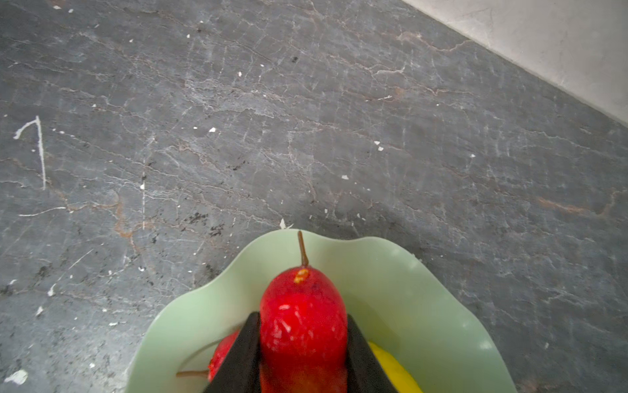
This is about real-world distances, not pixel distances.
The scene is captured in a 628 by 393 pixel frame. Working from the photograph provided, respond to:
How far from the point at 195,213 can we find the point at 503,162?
1.062ft

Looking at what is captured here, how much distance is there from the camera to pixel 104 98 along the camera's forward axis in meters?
0.204

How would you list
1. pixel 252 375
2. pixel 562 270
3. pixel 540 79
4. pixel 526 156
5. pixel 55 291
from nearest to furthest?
pixel 252 375 < pixel 55 291 < pixel 562 270 < pixel 526 156 < pixel 540 79

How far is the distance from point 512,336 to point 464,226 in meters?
0.095

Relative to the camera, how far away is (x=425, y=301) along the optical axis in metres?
0.149

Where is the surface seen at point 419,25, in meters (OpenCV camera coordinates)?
(0.138, -0.210, 0.299)

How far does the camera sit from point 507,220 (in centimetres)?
23.9

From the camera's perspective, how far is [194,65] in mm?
229

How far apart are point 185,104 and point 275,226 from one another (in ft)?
0.477

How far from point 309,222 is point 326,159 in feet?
0.206

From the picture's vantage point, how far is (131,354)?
15.6 centimetres

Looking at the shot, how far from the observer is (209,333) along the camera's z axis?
13.0cm

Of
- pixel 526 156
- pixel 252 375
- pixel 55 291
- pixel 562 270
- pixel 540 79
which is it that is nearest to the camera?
pixel 252 375

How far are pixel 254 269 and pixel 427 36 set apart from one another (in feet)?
1.111

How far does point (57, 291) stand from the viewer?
158mm

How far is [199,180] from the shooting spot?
197 mm

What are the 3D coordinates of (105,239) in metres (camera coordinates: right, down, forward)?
(-0.169, 0.032, 0.172)

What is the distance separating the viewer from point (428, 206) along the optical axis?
22.9cm

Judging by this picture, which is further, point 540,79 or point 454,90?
point 540,79

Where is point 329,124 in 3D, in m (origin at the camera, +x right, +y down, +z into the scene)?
(0.015, -0.071, 0.235)

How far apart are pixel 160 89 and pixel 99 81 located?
56 millimetres

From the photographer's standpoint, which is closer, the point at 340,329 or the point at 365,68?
the point at 340,329

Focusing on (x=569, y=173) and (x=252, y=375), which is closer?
(x=252, y=375)
